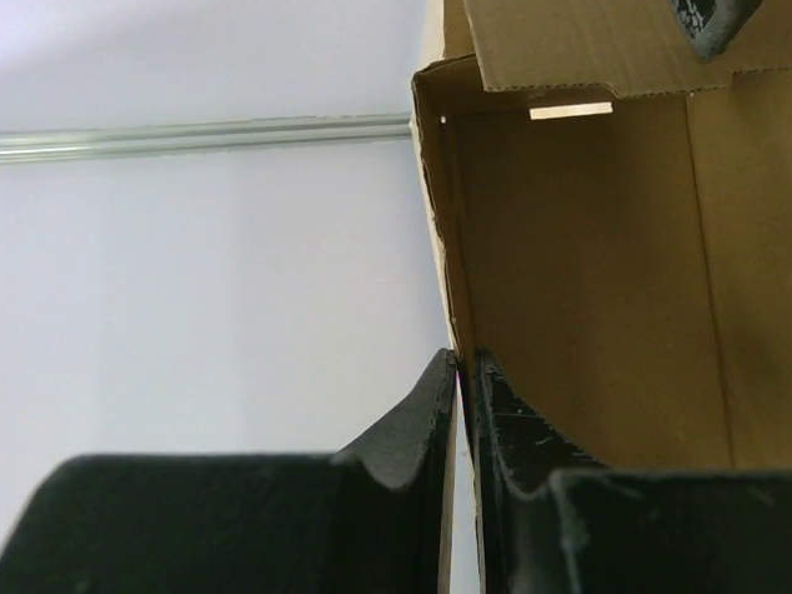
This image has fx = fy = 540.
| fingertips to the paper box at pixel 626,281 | 0.08 metres. |
